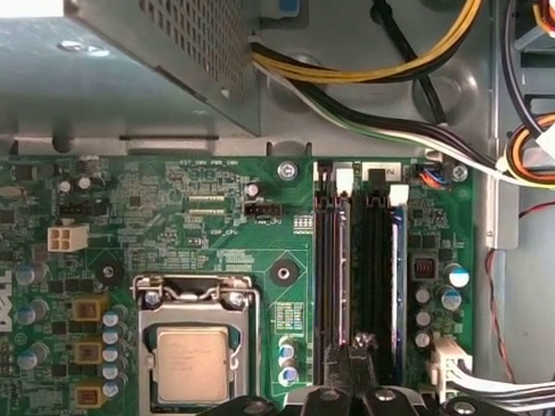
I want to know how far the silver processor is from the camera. 7.4 inches
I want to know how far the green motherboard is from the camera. 7.6 inches
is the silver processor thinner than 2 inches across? yes
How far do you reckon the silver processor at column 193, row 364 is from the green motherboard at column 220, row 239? 2.1 inches
